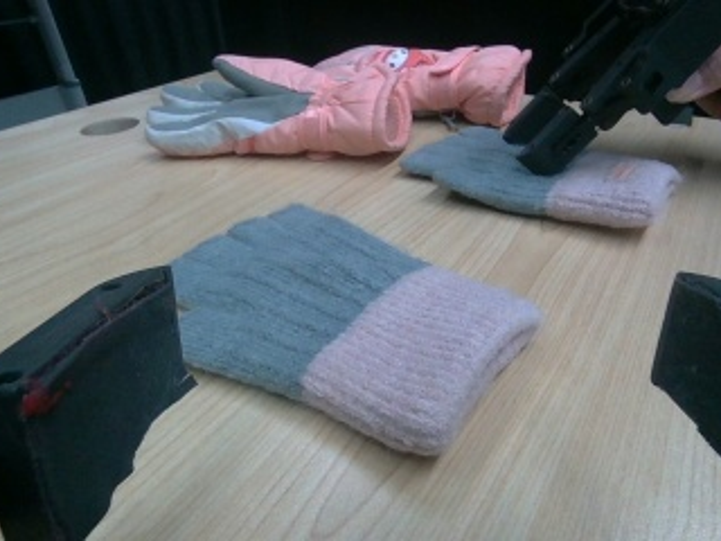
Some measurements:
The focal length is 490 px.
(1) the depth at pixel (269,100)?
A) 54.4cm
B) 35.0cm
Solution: B) 35.0cm
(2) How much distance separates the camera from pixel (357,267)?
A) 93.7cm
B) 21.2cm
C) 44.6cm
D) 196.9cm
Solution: B) 21.2cm
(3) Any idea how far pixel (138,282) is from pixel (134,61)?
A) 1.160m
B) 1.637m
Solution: B) 1.637m
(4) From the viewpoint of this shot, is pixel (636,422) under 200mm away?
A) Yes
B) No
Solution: A) Yes
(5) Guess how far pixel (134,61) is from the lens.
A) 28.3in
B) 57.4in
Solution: B) 57.4in
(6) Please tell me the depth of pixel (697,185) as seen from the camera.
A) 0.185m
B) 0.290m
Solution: B) 0.290m
